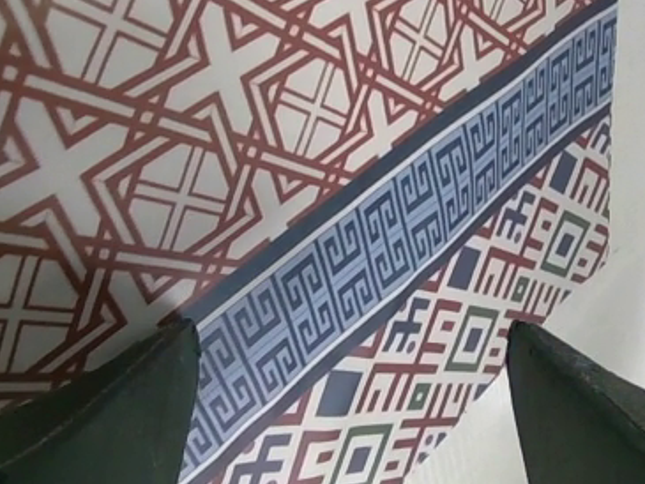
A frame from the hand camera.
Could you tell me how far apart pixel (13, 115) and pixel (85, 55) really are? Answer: 15mm
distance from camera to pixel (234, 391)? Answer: 170mm
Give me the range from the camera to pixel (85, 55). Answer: 117mm
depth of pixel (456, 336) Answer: 241mm
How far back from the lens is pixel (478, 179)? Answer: 213mm
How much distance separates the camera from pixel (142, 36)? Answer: 122mm
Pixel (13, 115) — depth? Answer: 112mm
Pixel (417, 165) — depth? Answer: 192mm
